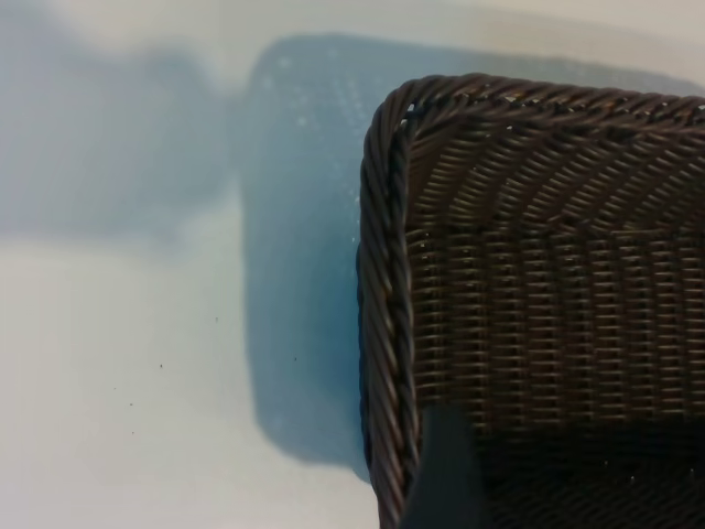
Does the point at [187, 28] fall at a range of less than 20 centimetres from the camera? no
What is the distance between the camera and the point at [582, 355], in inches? 12.8
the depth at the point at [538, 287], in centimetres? 32.1
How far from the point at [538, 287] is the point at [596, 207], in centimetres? 5.3
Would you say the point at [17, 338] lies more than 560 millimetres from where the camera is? no
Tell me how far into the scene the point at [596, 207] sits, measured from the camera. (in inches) 12.3
